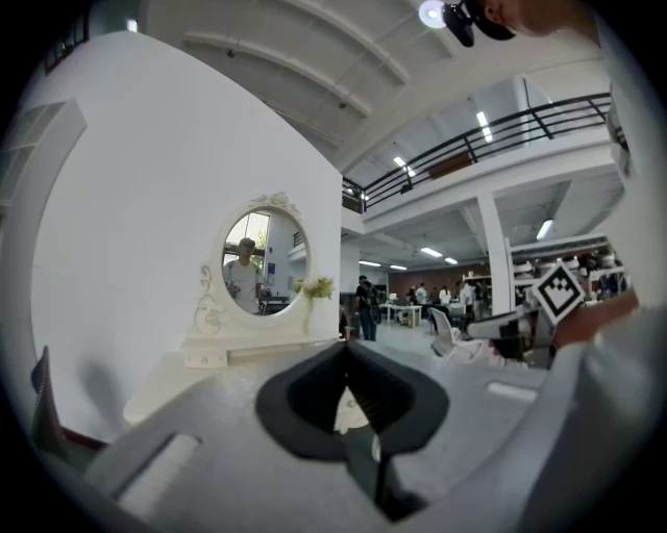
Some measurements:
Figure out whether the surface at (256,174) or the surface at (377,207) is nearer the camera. The surface at (256,174)
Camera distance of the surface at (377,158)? Around 4.55 m
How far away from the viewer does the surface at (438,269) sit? Around 6.51 m
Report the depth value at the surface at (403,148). Around 4.05 m
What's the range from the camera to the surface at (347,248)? Around 5.36 m
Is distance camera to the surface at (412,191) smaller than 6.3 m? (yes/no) Yes
